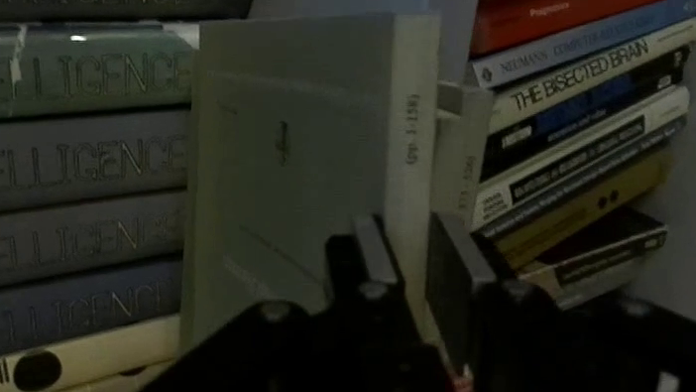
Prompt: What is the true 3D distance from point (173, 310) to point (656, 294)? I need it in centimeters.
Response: About 42 cm.

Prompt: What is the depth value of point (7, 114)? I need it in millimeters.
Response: About 287 mm.

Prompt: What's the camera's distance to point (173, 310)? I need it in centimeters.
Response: About 37 cm.

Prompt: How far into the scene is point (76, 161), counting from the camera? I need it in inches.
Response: About 12 in.

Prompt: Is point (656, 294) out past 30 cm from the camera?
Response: Yes.

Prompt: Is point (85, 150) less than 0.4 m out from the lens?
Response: Yes.

